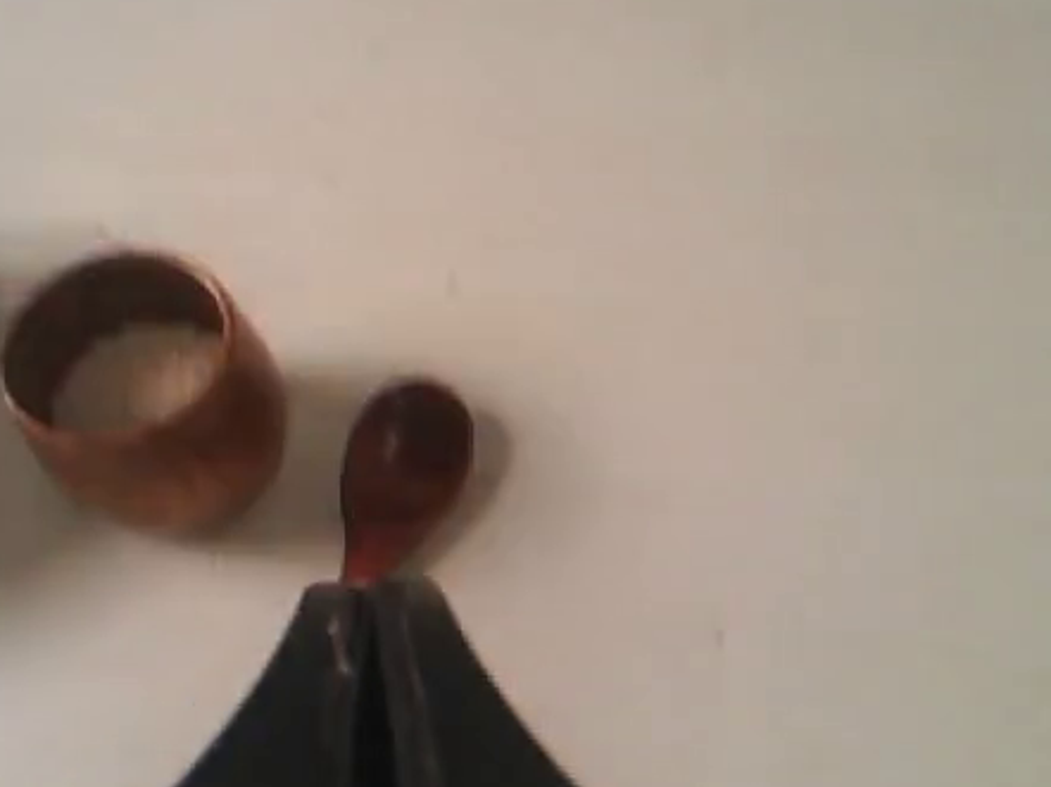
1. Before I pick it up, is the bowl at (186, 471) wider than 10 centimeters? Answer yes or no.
No
